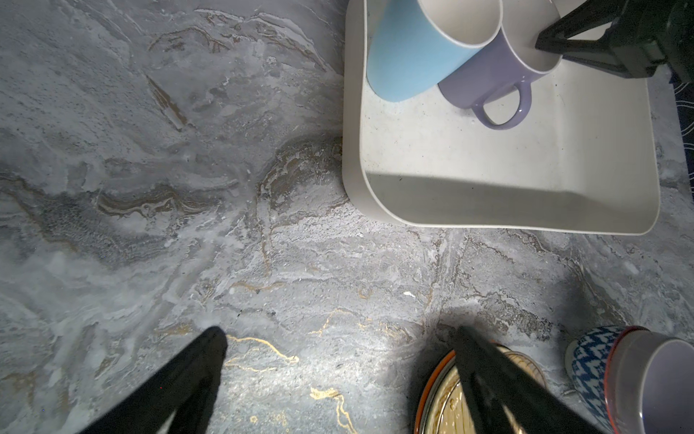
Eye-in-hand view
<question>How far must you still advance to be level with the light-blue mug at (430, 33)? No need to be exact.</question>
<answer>approx. 6 inches</answer>
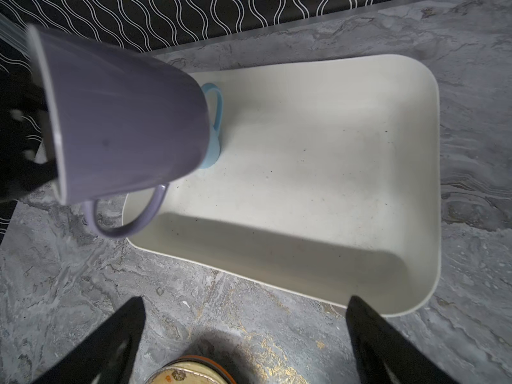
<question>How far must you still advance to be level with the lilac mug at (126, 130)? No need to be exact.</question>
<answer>approx. 2 inches</answer>
